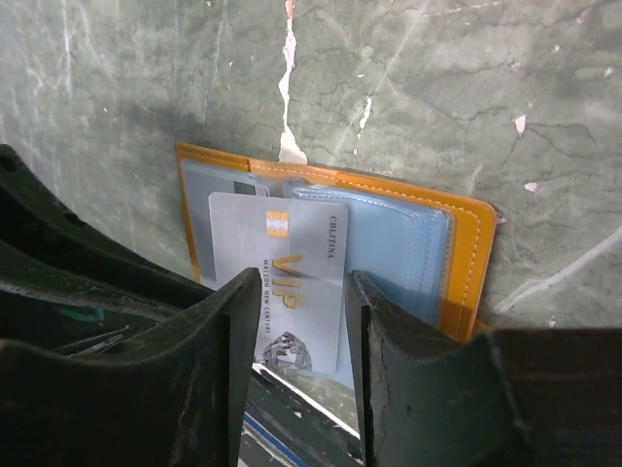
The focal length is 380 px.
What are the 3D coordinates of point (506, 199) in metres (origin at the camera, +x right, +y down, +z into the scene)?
(0.056, -0.009, 0.112)

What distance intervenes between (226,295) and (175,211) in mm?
134

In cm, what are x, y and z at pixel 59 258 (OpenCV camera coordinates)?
(-10.5, 1.1, 15.3)

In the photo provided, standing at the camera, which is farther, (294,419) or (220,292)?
(294,419)

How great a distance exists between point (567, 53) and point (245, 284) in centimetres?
10.9

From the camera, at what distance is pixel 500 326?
0.127 metres

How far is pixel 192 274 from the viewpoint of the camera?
0.244m

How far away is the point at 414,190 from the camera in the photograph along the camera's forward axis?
0.126 metres

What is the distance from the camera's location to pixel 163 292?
0.163m

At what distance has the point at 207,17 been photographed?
159mm

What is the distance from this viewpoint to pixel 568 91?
3.70 inches

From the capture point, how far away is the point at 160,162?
0.220 m

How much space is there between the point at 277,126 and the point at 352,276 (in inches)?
2.70

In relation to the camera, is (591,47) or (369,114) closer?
(591,47)

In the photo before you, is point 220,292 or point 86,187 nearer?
point 220,292

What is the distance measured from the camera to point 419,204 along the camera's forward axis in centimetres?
12.6

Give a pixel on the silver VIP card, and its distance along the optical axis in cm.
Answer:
[292,233], 15.8 cm

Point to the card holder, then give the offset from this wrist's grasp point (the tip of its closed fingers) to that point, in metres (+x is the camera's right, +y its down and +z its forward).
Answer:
(466, 263), offset (0.050, -0.007, -0.029)

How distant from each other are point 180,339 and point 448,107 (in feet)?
0.315
